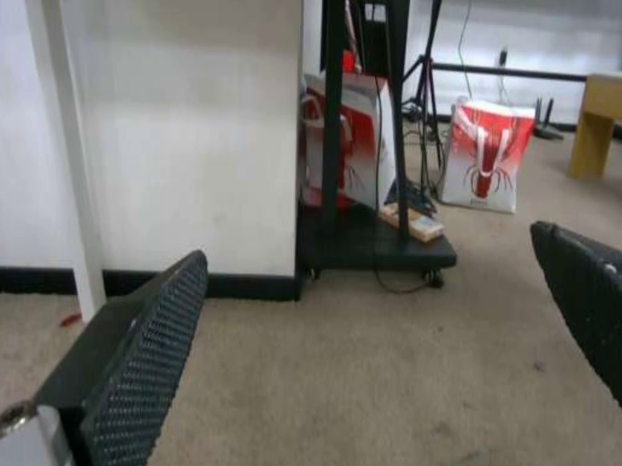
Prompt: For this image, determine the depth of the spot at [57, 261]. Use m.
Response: 0.927 m

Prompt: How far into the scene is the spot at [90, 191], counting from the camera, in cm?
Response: 87.4 cm

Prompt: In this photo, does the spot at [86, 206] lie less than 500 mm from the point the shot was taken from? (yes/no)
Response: no

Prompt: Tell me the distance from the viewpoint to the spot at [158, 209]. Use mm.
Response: 888 mm

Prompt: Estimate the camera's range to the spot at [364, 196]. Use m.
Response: 1.125 m

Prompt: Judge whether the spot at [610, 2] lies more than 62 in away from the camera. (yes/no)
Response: yes

